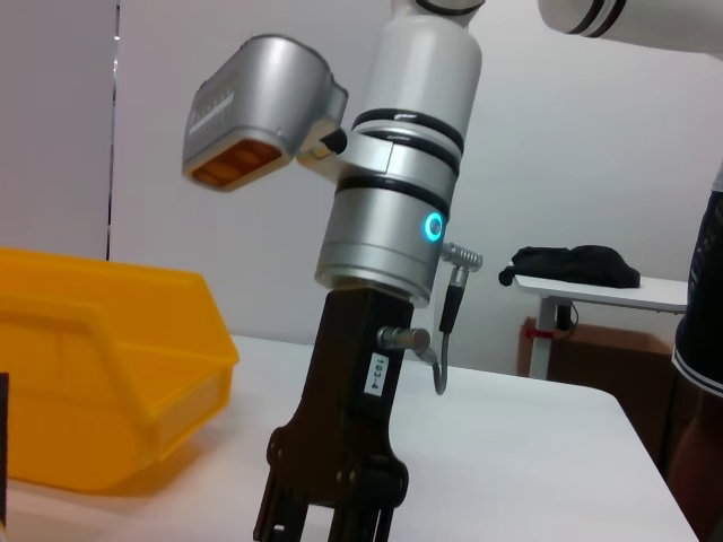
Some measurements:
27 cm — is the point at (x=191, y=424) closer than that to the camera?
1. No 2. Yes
1. No
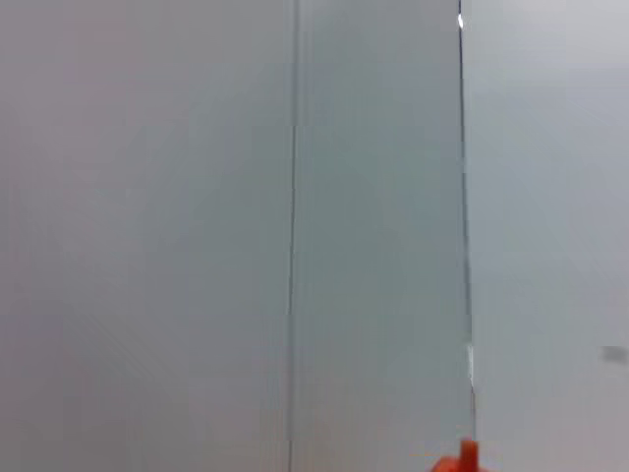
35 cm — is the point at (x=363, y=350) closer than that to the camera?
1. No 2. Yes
1. No
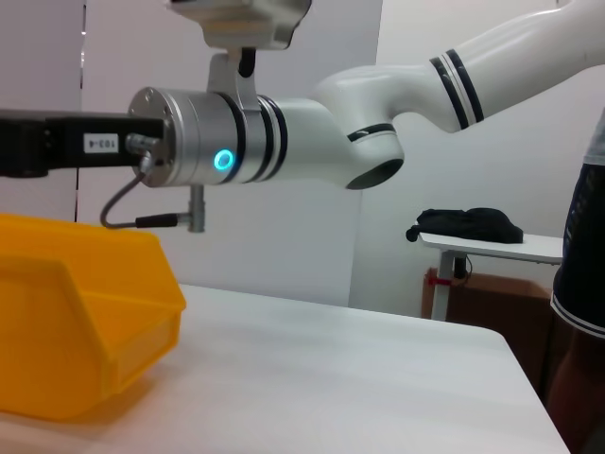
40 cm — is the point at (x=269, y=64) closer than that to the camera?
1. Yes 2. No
2. No
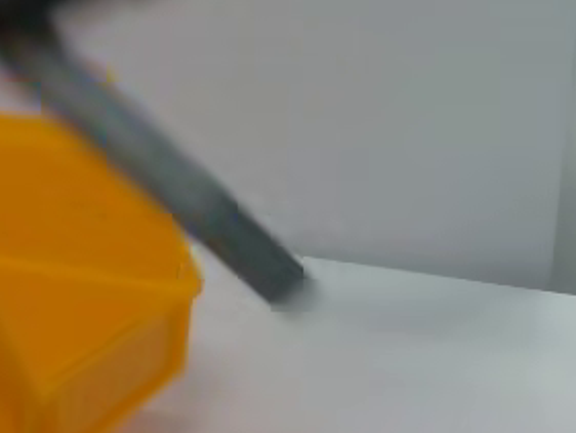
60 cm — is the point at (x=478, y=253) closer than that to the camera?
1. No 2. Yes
1. No
